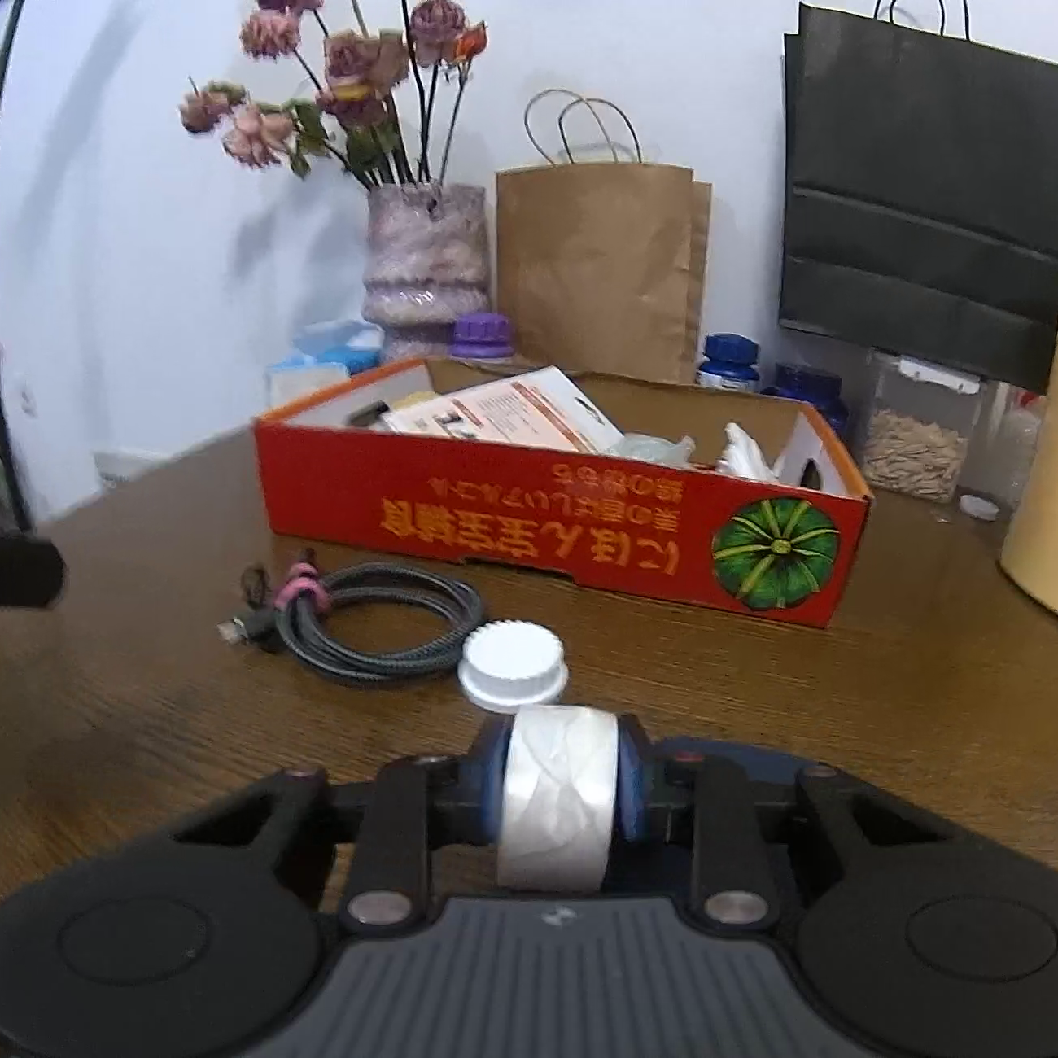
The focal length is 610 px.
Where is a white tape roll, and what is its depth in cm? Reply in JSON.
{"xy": [561, 766], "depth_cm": 10.7}
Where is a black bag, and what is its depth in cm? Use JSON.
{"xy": [927, 152], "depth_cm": 33.7}
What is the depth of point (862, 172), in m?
0.37
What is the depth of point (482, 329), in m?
0.53
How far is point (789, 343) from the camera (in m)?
0.56
